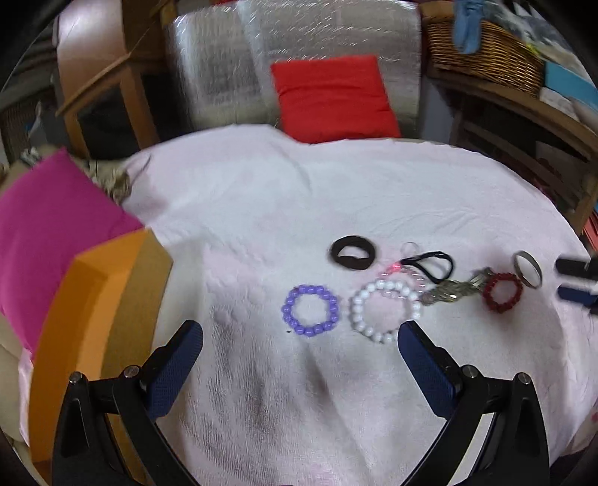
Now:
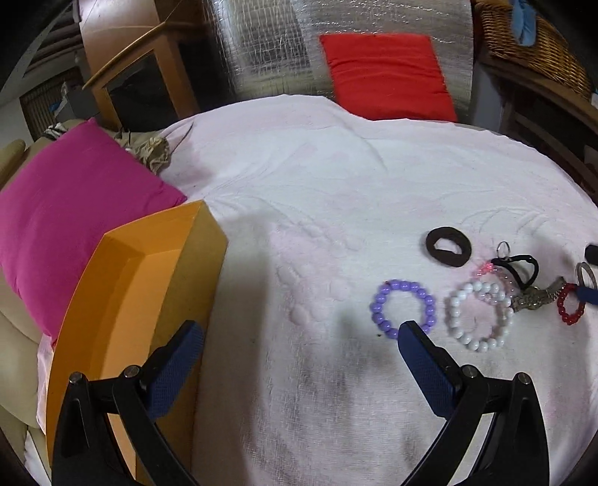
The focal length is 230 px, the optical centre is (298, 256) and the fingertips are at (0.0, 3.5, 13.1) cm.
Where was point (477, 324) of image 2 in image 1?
[383, 318]
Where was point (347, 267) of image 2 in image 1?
[263, 277]
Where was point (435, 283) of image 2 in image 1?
[339, 286]
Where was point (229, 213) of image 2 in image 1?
[175, 238]
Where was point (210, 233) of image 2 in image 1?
[156, 255]
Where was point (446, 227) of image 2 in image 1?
[350, 235]
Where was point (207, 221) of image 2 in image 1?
[154, 244]
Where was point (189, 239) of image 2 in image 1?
[137, 260]
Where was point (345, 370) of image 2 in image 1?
[257, 359]
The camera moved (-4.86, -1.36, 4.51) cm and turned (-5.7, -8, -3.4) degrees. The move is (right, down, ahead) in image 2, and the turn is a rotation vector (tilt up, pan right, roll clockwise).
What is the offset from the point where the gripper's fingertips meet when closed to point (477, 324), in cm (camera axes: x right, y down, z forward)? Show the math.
In image 1: (383, 318)
Lens distortion: too large to triangulate
Estimated depth ~ 14.3 cm
Right of the camera ~ 15.1 cm
Down from the camera ~ 5.7 cm
Offset = (right, down, depth) - fingertips = (15.1, 5.7, 14.3) - (0.0, 3.5, 13.1) = (15.1, 2.2, 1.2) cm
Between the fingers? no
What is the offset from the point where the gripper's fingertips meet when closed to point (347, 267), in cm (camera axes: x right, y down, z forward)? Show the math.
In image 1: (263, 277)
Lens distortion: small
Corrected for the turn = (263, 277) rotated by (5.7, 8, 3.4) degrees = (295, 253)
Parallax in x = 295 - 347 = -52 px
Pixels from centre = 295 - 298 = -3 px
Depth = (focal length * move right - pixels from centre * move ahead) / parallax = (230 * (-4.86) - (-3) * 4.51) / (-52) = (-1117.8 - (-13.53)) / (-52) = -1104.27 / (-52) = 21.2 cm
Right of the camera = (x - centre x) * depth / focal length = (347 - 298) * 21.2 / 230 = 4.5 cm
Down from the camera = (y - centre y) * depth / focal length = (267 - 256) * 21.2 / 230 = 1.0 cm
Offset = (right, down, depth) - fingertips = (4.5, 1.0, 21.2) - (0.0, 3.5, 13.1) = (4.5, -2.5, 8.1) cm
Between the fingers? no
